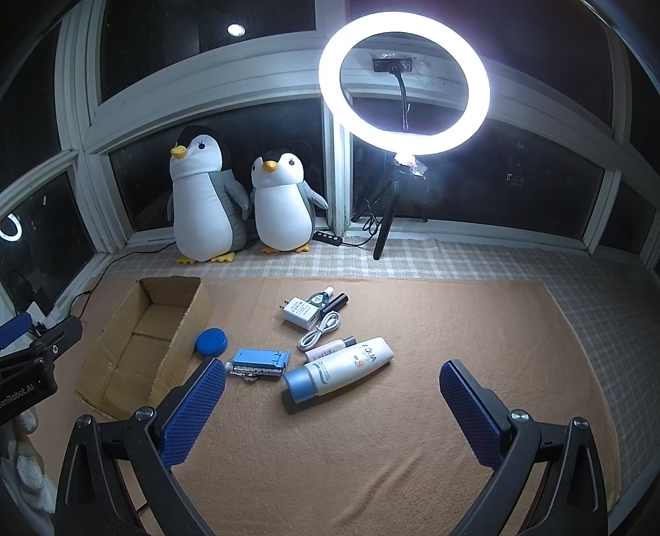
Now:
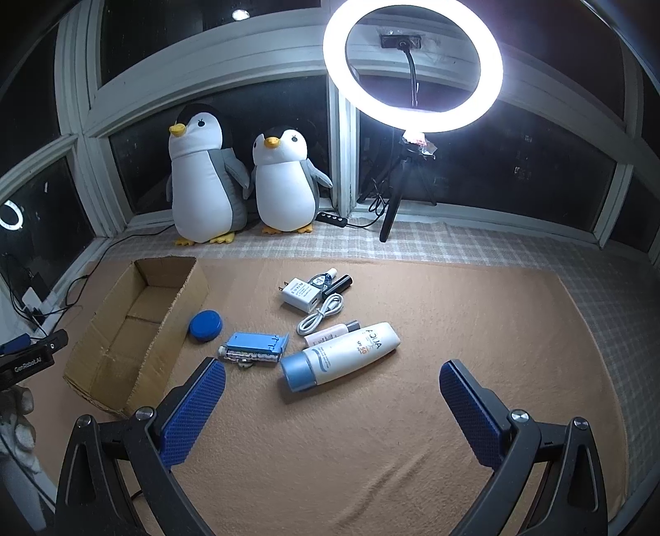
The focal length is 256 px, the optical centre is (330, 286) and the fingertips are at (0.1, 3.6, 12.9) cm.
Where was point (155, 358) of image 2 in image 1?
[166, 375]
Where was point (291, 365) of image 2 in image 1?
[294, 378]
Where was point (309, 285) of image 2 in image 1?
[308, 304]
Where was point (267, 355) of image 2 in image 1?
[271, 370]
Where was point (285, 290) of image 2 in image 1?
[286, 309]
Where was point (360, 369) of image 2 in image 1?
[357, 381]
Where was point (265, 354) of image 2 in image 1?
[269, 369]
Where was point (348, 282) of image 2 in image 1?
[344, 300]
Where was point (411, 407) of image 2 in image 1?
[404, 414]
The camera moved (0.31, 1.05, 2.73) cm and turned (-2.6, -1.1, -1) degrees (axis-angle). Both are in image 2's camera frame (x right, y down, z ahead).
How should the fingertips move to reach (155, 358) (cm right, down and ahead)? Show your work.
Same point in image 1: (166, 375)
Lens distortion: too large to triangulate
Depth by eye ≈ 24.4 cm
Right of the camera ≈ -20.9 cm
Down from the camera ≈ 8.6 cm
From the fingertips = (right, down, depth) − fingertips = (-20.9, 8.6, 24.4) − (0.1, 3.6, 12.9) = (-21.0, 5.0, 11.5) cm
Would the fingertips close on that exact spot? no
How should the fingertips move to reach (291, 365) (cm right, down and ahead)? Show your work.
Same point in image 1: (294, 378)
Lens distortion: small
Without the rotation = (294, 378) rotated by (2.6, 1.1, 1) degrees = (298, 364)
Disparity in x = 298 − 291 = 7 px, too small to triangulate
Depth by eye ≈ 26.5 cm
Right of the camera ≈ -4.2 cm
Down from the camera ≈ 8.5 cm
From the fingertips = (right, down, depth) − fingertips = (-4.2, 8.5, 26.5) − (0.1, 3.6, 12.9) = (-4.3, 4.9, 13.6) cm
Would the fingertips close on that exact spot? no
